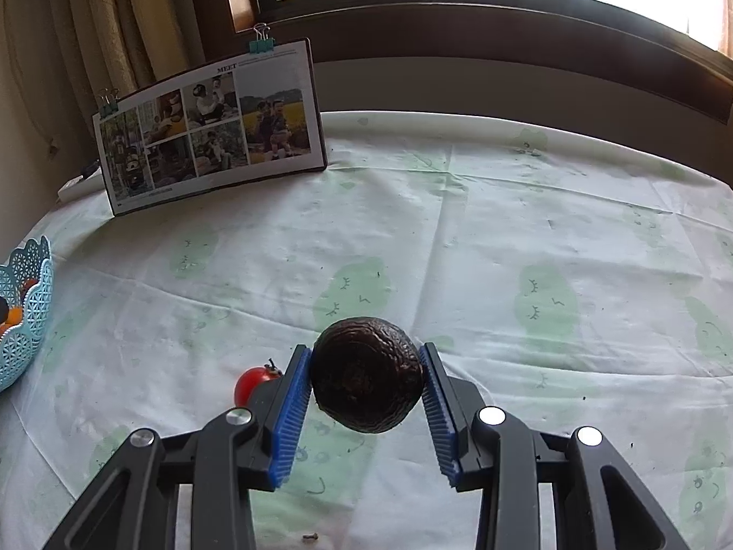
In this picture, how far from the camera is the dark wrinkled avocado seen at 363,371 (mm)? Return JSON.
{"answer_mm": 102}

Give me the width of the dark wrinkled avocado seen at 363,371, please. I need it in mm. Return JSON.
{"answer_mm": 39}

